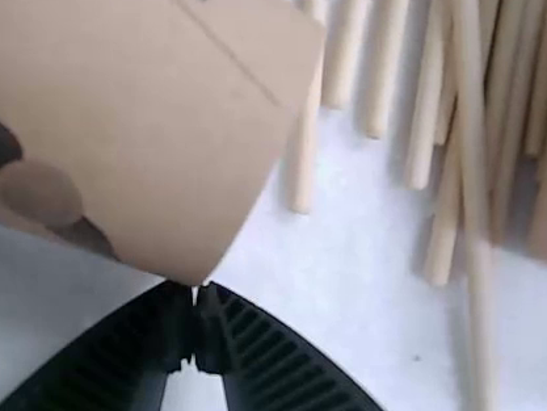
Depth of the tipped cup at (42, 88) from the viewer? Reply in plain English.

Depth: 3.2 in.

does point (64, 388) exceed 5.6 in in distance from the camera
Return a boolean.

False

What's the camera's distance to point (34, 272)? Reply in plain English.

5.7 in or so.

